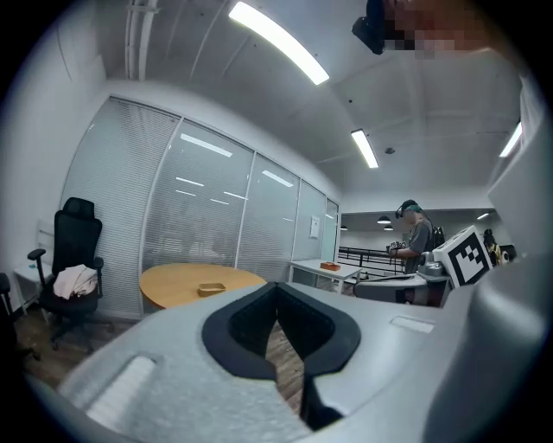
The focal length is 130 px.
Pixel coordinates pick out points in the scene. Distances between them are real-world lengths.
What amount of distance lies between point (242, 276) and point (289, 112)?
3.023 meters

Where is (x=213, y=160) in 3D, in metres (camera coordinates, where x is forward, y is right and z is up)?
(1.470, -0.789, 0.751)

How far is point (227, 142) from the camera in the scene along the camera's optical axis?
158.2cm

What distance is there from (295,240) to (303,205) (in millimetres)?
730

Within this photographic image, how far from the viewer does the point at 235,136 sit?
5.397ft

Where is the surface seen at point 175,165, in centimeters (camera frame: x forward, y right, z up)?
(118.0, -112.1, 60.6)

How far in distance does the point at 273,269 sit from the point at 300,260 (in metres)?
0.708

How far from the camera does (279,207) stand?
7.179 ft

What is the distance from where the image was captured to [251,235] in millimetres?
1825

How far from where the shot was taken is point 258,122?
6.258 ft

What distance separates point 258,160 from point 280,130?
0.946 metres

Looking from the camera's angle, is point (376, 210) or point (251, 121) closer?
point (251, 121)

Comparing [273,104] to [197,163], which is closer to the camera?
[197,163]

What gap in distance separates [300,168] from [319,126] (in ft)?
3.676

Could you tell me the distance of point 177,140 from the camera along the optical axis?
1161mm

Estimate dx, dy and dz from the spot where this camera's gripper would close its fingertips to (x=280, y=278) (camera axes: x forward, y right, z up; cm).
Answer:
(207.0, 6.1, -97.1)

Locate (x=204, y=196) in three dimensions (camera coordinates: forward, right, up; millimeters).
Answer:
(1412, -849, 273)

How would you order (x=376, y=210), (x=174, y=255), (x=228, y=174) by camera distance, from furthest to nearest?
(x=376, y=210) > (x=228, y=174) > (x=174, y=255)

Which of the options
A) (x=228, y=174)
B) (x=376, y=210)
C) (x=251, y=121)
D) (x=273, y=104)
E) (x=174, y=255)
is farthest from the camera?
(x=376, y=210)

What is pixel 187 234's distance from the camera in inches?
50.42

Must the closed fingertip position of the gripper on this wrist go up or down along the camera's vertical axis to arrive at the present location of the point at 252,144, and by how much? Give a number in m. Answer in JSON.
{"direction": "up", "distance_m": 1.221}

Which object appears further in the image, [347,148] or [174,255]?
[347,148]

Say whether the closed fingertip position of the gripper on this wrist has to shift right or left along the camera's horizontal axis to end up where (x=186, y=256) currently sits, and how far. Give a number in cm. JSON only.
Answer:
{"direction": "left", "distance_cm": 101.8}

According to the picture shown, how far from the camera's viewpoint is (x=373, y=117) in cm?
196.3

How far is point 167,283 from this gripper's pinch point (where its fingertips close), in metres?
0.992

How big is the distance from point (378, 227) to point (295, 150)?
534.8cm

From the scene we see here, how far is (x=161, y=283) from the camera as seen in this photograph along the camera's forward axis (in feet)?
2.092
